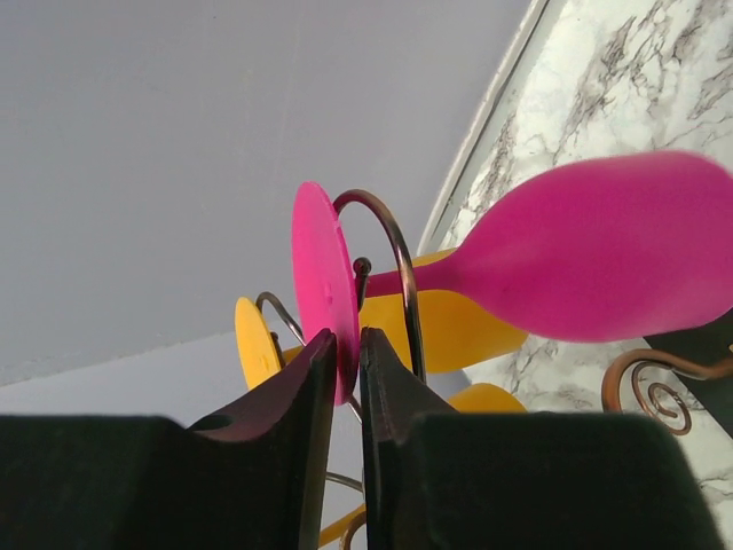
Report the depth value at pixel (676, 48). (Unit: centimeters) Roughly is fine. Answer in JSON. -> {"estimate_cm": 35}
Report the depth value at pixel (316, 63). (Unit: centimeters) Roughly is fine. Answer in JSON. -> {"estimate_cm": 41}
Report the depth value at pixel (55, 181). (Unit: centimeters) Roughly is fine. Answer in JSON. -> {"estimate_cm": 38}
Report the depth value at pixel (179, 322). (Unit: centimeters) Roughly is fine. Answer in JSON. -> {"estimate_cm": 57}
